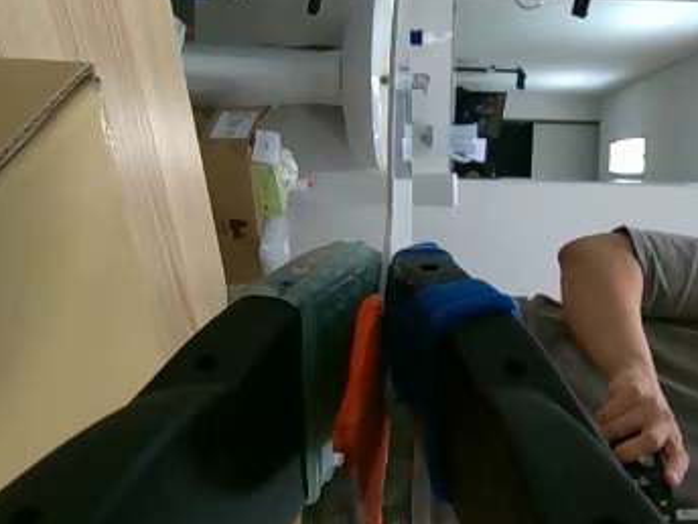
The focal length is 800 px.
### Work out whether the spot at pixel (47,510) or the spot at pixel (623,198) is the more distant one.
The spot at pixel (623,198)

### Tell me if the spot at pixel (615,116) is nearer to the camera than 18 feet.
Yes

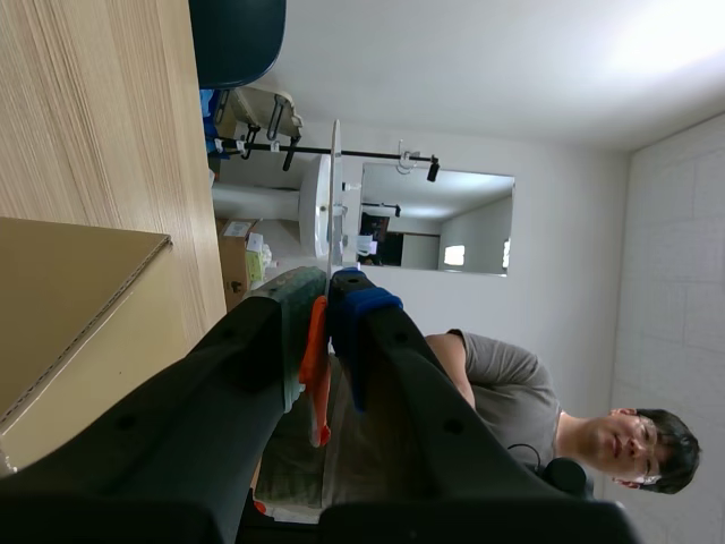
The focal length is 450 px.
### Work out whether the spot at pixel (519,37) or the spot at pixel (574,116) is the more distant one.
The spot at pixel (574,116)

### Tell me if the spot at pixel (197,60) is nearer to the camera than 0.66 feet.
No

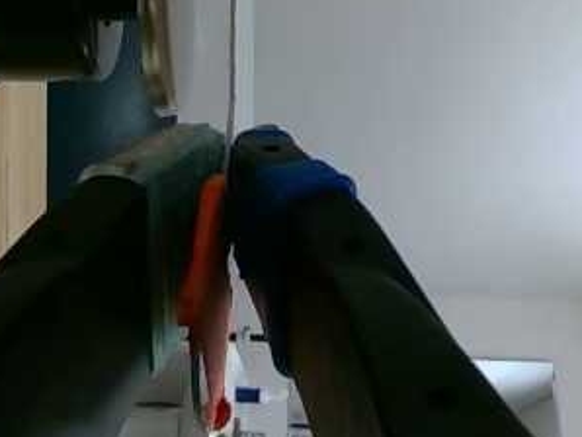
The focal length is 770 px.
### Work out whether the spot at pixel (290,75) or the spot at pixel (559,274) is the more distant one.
The spot at pixel (559,274)

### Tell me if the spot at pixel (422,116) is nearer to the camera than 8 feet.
Yes

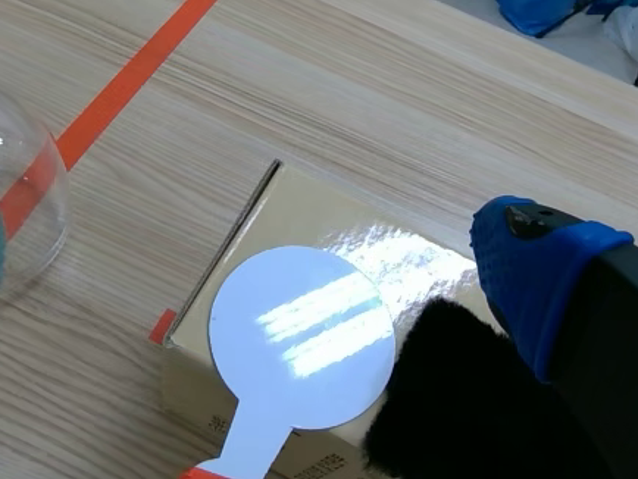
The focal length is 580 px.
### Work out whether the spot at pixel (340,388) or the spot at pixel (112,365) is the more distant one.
The spot at pixel (112,365)

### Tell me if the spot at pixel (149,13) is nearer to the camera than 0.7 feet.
No

